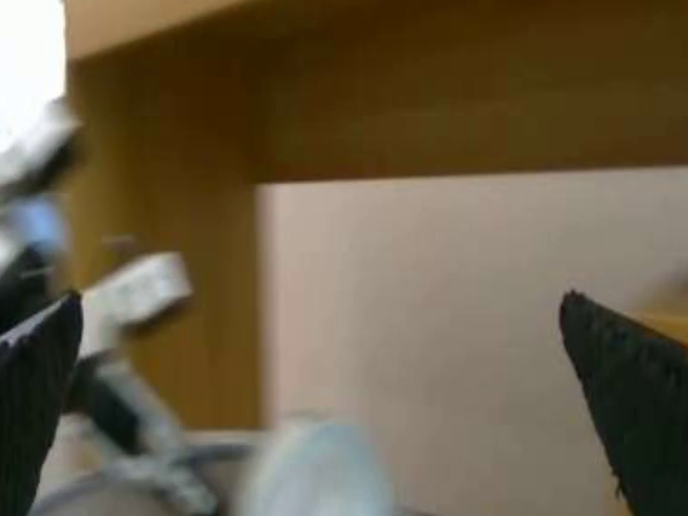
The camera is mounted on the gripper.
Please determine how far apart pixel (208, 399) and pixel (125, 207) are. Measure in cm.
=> Looks like 30.7 cm.
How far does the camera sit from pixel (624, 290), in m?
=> 1.004 m from the camera.
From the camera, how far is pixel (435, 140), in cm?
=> About 78.0 cm from the camera.
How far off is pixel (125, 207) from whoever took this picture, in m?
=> About 0.844 m from the camera.
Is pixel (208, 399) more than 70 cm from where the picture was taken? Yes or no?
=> Yes
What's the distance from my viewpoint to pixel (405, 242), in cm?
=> Pixel (405, 242) sits about 123.1 cm away.
